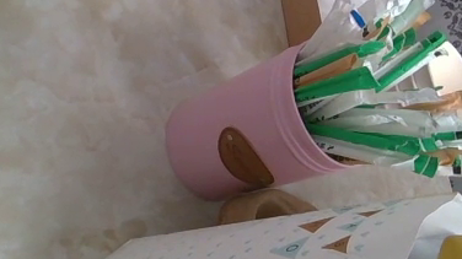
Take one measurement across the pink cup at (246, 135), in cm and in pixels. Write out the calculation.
Real span ~ 9.0 cm
Endpoints: (226, 82), (265, 186)
Span in the image = sqrt((265 - 226)**2 + (186 - 82)**2) = 111 px
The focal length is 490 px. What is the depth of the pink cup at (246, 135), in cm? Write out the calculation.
Depth = focal length * real span / span in the image = 490 * 9.0 / 111 = 39.7 cm
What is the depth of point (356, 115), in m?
0.324
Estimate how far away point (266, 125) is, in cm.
35.4
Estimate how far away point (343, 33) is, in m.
0.304
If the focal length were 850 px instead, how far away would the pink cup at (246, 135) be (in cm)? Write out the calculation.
Depth = focal length * real span / span in the image = 850 * 9.0 / 111 = 68.9 cm
